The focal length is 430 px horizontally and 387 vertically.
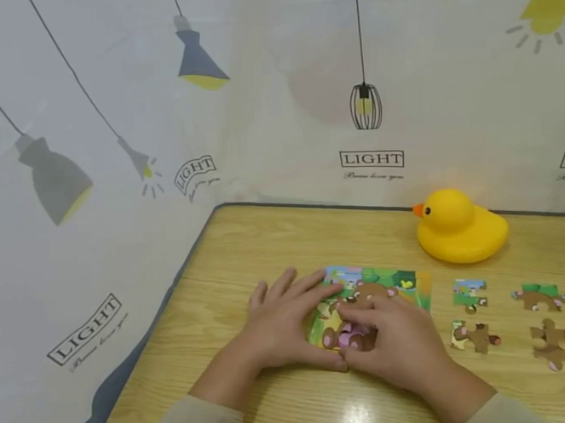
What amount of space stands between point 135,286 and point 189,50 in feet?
1.086

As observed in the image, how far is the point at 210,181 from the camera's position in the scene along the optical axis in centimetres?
70.8

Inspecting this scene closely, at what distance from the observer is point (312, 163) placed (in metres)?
0.642

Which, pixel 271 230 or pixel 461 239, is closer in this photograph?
pixel 461 239

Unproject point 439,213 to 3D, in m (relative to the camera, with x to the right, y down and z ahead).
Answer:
(0.209, 0.002, 0.553)

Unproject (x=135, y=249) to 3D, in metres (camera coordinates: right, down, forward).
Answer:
(-0.178, 0.052, 0.541)

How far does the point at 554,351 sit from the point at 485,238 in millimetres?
170

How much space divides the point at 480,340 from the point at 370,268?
174 mm

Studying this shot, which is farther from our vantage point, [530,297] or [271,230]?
[271,230]

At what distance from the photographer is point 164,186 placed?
0.606m

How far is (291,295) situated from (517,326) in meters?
0.285

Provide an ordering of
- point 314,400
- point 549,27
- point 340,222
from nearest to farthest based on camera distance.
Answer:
point 549,27
point 314,400
point 340,222

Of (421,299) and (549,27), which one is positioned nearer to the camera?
(549,27)

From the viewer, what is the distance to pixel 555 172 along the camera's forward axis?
0.540m

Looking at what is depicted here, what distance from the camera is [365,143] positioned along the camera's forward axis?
58.9cm

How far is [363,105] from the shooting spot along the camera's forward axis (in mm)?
543

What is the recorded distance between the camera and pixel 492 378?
45.3 cm

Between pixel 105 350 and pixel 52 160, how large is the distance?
260 millimetres

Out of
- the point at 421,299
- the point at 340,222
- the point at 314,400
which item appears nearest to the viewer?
the point at 314,400

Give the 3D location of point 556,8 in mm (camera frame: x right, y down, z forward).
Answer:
(270, -223, 403)

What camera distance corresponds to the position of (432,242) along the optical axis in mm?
563

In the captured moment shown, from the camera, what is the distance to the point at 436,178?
23.69 inches

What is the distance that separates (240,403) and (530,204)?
48.8 centimetres
